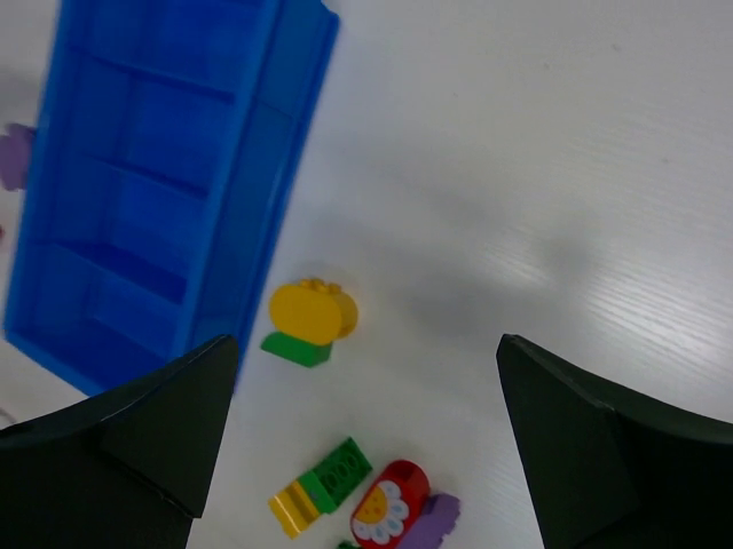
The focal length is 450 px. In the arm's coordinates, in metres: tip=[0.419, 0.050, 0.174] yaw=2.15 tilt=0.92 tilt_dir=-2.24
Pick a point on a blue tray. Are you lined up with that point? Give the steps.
Blue tray: at (179, 103)
Spot straight below the gripper: (468, 309)
Gap right in the picture ≈ -0.257 m
Gap up in the picture ≈ 0.182 m
Picture right, in the arm's axes = (cos(yaw), sin(yaw)) = (cos(2.15), sin(2.15)) = (-0.547, 0.837)
Picture up, in the arm's axes = (-sin(yaw), cos(yaw)) = (-0.837, -0.547)
Move = gap right × picture right + gap up × picture up = -0.257 × (-0.547, 0.837) + 0.182 × (-0.837, -0.547) = (-0.012, -0.315) m
Goal = tip + move = (0.419, 0.050) + (-0.012, -0.315) = (0.407, -0.265) m
Distance to move = √((-0.012)² + (-0.315)²) = 0.315 m
Lined up (within 0.02 m)? 0.315 ≥ 0.02, so no
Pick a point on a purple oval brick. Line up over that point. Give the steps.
Purple oval brick: at (441, 511)
Spot straight below the gripper: (468, 309)
Gap right in the picture ≈ -0.016 m
Gap up in the picture ≈ -0.141 m
Picture right, in the arm's axes = (cos(yaw), sin(yaw)) = (cos(2.15), sin(2.15)) = (-0.547, 0.837)
Picture up, in the arm's axes = (-sin(yaw), cos(yaw)) = (-0.837, -0.547)
Move = gap right × picture right + gap up × picture up = -0.016 × (-0.547, 0.837) + (-0.141) × (-0.837, -0.547) = (0.127, 0.064) m
Goal = tip + move = (0.419, 0.050) + (0.127, 0.064) = (0.546, 0.114) m
Distance to move = √(0.127² + 0.064²) = 0.142 m
Lined up to begin with (within 0.02 m)? 0.142 ≥ 0.02, so no
